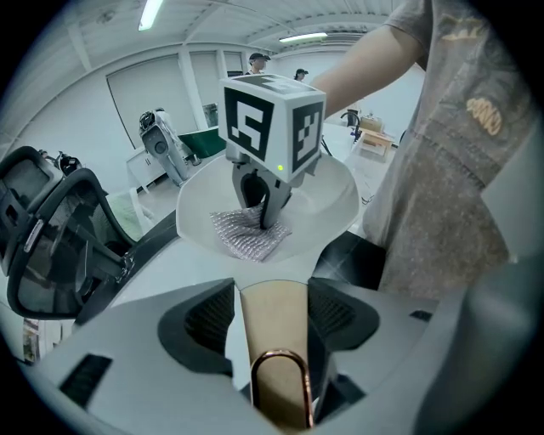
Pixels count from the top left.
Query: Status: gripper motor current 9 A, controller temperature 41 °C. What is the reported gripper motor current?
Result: It is 9 A.
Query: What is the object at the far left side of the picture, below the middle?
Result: It is a black office chair with a mesh back.
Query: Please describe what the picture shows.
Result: A person's arm extends toward a gripper device bearing black-and-white square markers, which holds a crumpled greyish cloth-like item against a white, rounded vessel, while another gripper's jaws appear in the foreground.
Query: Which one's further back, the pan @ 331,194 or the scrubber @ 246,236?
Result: That's the pan.
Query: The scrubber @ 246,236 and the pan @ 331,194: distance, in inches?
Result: Looks like 7 in.
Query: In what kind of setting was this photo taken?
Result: It was taken in a large, bright indoor room with white walls and ceiling lights, resembling a workshop or laboratory.
